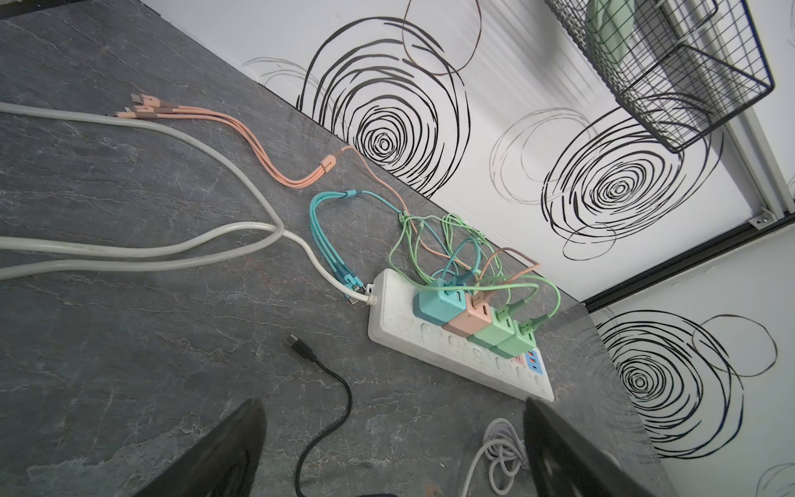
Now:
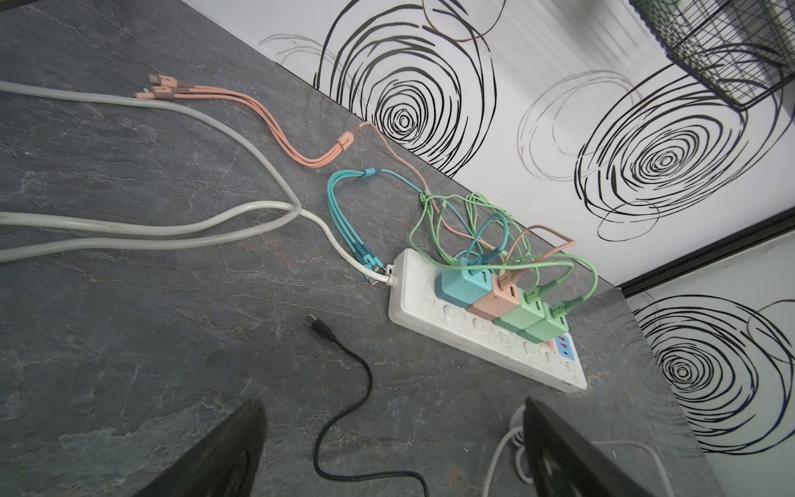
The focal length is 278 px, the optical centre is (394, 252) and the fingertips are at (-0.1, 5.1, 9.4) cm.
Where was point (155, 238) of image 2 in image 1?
[134, 260]
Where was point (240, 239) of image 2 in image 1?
[222, 260]
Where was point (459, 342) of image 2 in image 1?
[436, 359]
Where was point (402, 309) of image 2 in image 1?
[381, 328]
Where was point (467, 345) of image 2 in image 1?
[443, 361]
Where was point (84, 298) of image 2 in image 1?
[57, 322]
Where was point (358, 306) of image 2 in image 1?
[339, 325]
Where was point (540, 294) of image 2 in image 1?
[510, 312]
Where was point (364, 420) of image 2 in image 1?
[344, 439]
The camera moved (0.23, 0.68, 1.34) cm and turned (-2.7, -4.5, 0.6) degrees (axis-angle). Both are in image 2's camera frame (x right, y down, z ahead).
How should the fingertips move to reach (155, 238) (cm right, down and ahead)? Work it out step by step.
Match in image 1: (134, 260)
Lens distortion: small
Corrected for the turn = (134, 260) rotated by (2.7, 4.5, -0.6) degrees = (172, 249)
Parallax in x = 172 − 155 = 17 px
Pixels from centre = 172 − 394 = -222 px
Depth = (focal length × move right − pixels from centre × move ahead) ÷ parallax = (278 × 0.23 − (-222) × 1.34) ÷ 17 = (63.94 − (-297.48)) ÷ 17 = 361.42 ÷ 17 = 21.3 cm
Right of the camera = (x − centre x) × depth ÷ focal length = (155 − 394) × 21.3 ÷ 278 = -18.3 cm
Down from the camera = (y − centre y) × depth ÷ focal length = (238 − 252) × 21.3 ÷ 278 = -1.1 cm
Offset = (right, down, depth) − fingertips = (-18.3, -1.1, 21.3) − (-0.1, 5.1, 9.4) = (-18.2, -6.2, 11.9) cm
Between the fingers? no
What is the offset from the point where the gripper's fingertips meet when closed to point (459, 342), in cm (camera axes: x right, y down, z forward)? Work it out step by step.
Match in image 1: (436, 359)
Lens distortion: small
Corrected for the turn = (436, 359) rotated by (2.7, 4.5, -0.6) degrees = (459, 345)
Parallax in y = 345 − 342 = 3 px, too small to triangulate
Depth by eye ≈ 30.4 cm
Right of the camera ≈ 7.1 cm
Down from the camera ≈ 9.2 cm
Offset = (right, down, depth) − fingertips = (7.1, 9.2, 30.4) − (-0.1, 5.1, 9.4) = (7.2, 4.1, 21.0) cm
Between the fingers? no
